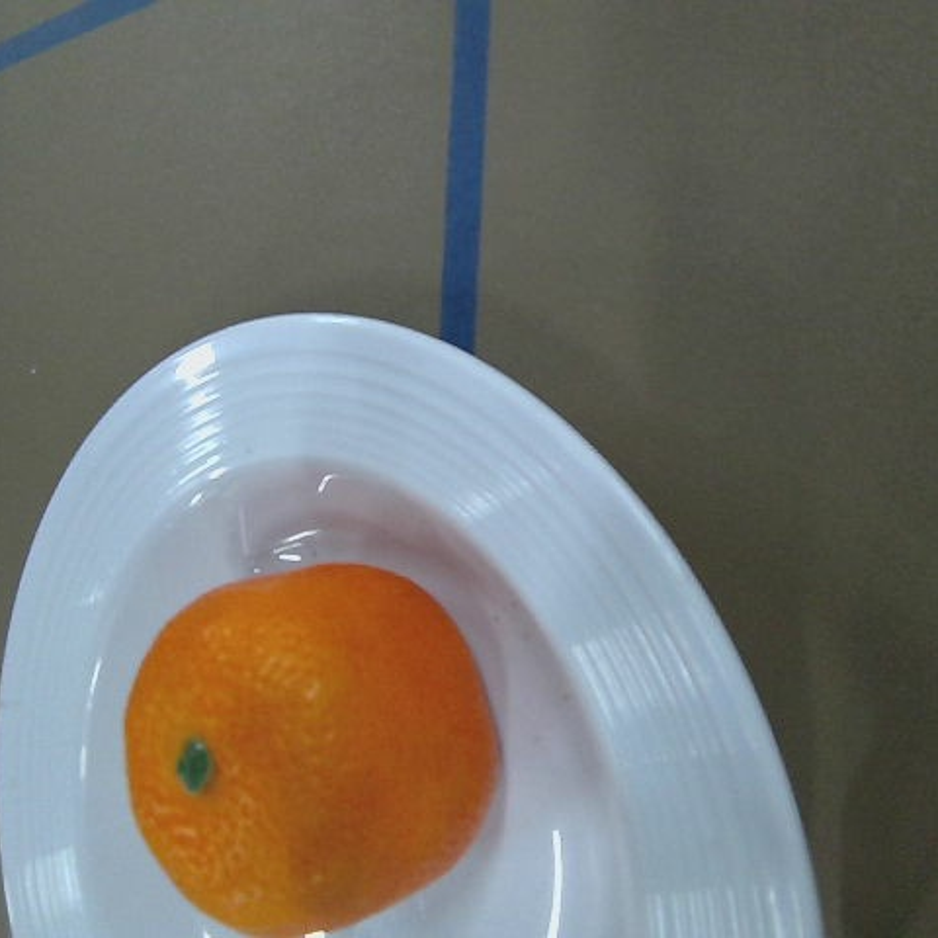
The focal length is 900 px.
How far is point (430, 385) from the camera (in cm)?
16.5
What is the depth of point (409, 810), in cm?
16.0
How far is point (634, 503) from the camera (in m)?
0.140
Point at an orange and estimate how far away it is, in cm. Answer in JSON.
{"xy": [313, 737], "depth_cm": 15.3}
